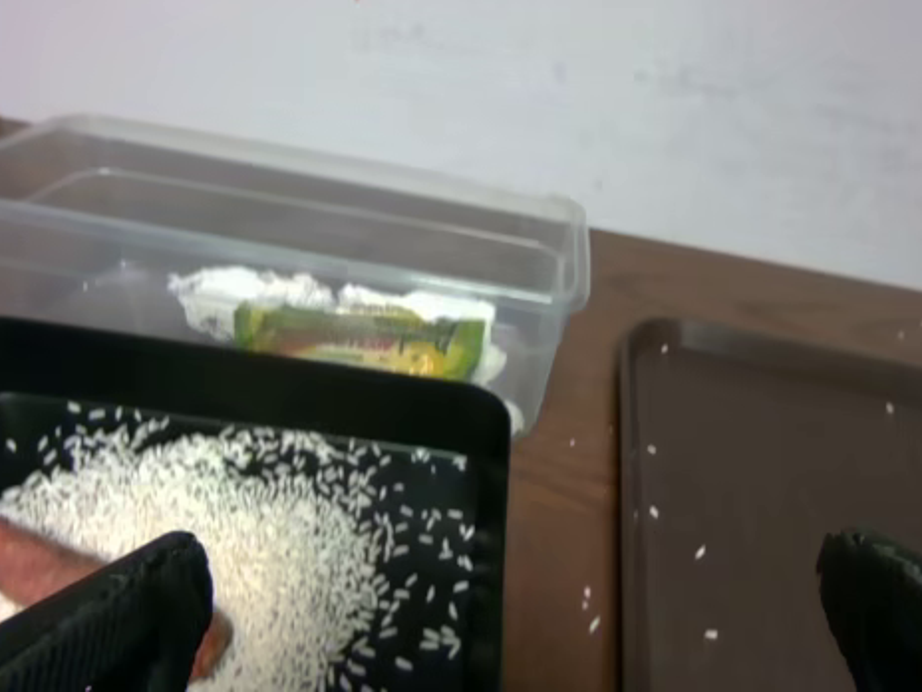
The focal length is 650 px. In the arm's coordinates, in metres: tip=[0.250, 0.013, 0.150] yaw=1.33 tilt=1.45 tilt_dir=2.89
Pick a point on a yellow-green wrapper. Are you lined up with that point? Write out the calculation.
Yellow-green wrapper: pixel (358, 339)
Going straight down, the gripper lands: below the picture
Offset right in the picture ~ -0.057 m
Offset up in the picture ~ 0.199 m
Picture right, in the arm's axes = (cos(yaw), sin(yaw)) = (cos(1.33), sin(1.33)) = (0.238, 0.971)
Picture up, in the arm's axes = (-sin(yaw), cos(yaw)) = (-0.971, 0.238)
Move = offset right * picture right + offset up * picture up = -0.057 * (0.238, 0.971) + 0.199 * (-0.971, 0.238) = (-0.207, -0.008) m
New position = tip + move = (0.250, 0.013) + (-0.207, -0.008) = (0.043, 0.005) m
Distance to move = sqrt((-0.207)**2 + (-0.008)**2) = 0.207 m
Lined up (within 0.02 m)? 0.207 >= 0.02, so no
